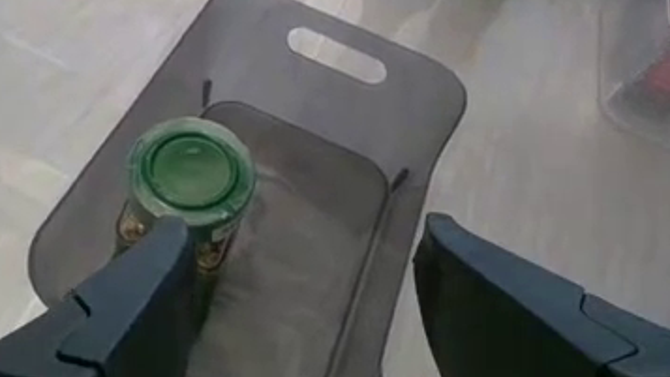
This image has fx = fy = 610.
Operator: Check: the green-lidded jar at (188, 175) lies to the left of the end effector?
(1) Yes (2) No
Robot: 1
Operator: which way to nudge the arm for the grey tray at (365, 107), left or right
(1) right (2) left
Robot: 1
Operator: Determine the axial distance between the fingertips and the green-lidded jar at (188, 175). No need to be exact.
Robot: 4 inches
Operator: How far forward is the grey tray at (365, 107), measured from the fingertips along where the gripper points?
(1) 9 inches (2) 14 inches
Robot: 1
